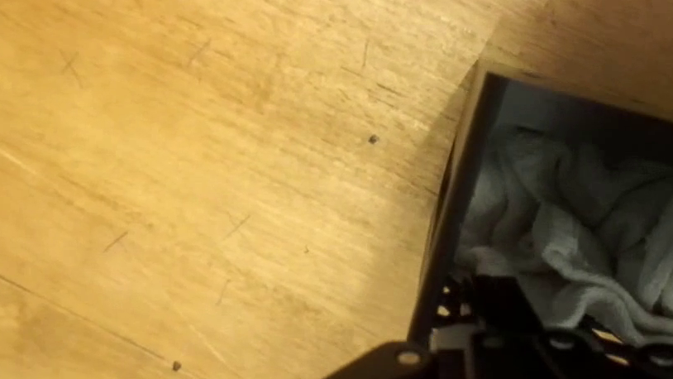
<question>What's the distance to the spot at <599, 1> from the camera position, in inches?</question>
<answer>10.0 in</answer>
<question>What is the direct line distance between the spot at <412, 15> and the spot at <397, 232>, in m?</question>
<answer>0.100 m</answer>
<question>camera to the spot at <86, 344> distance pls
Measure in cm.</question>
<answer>34.7 cm</answer>
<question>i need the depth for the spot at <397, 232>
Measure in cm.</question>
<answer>29.4 cm</answer>
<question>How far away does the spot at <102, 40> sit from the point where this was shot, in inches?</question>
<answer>11.9 in</answer>
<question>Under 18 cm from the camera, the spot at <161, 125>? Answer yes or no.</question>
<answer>No</answer>
